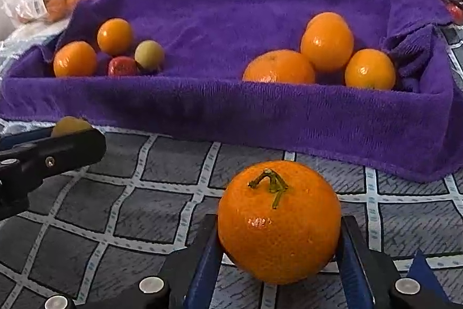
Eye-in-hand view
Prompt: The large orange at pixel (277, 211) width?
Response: 4.1 centimeters

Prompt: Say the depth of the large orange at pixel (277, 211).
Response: 9.9 centimeters

